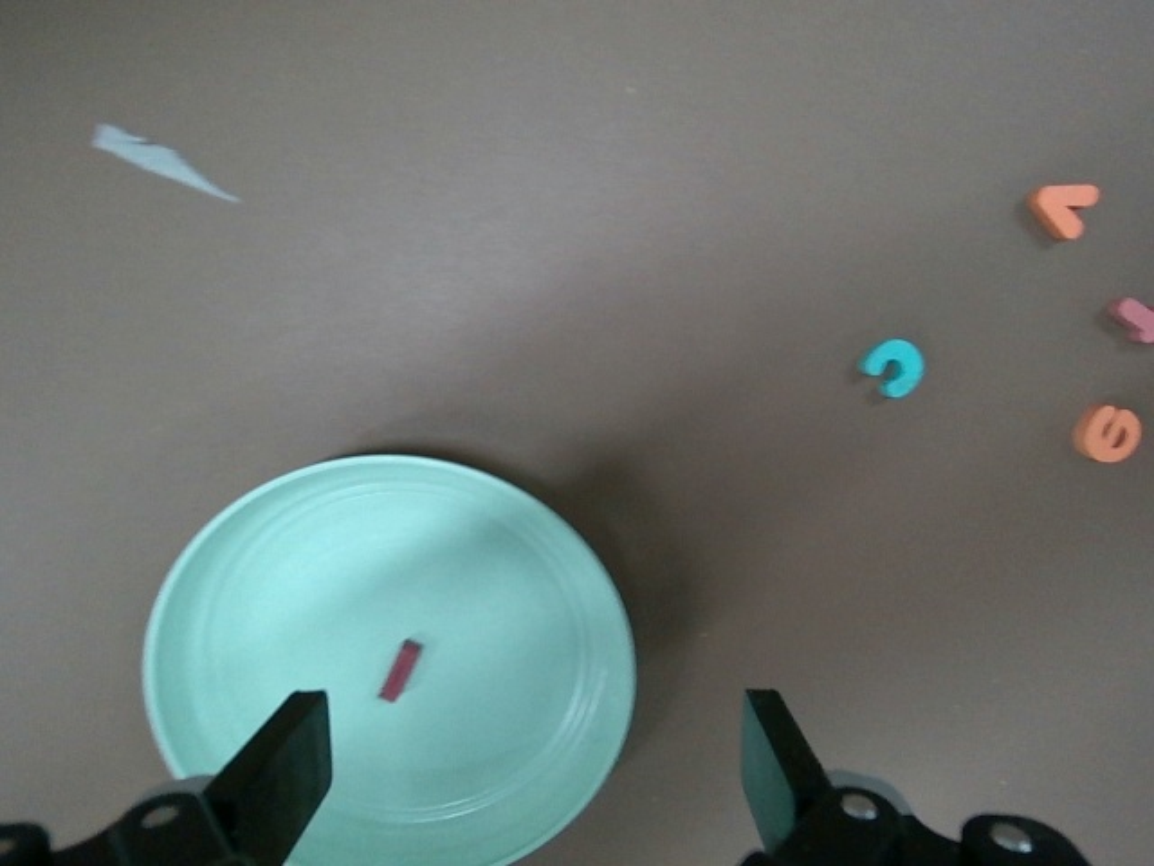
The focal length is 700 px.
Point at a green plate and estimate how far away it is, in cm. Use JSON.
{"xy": [487, 576], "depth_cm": 29.8}
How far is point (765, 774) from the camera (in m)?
0.131
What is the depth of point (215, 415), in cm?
28.4
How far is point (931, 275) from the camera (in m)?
0.297
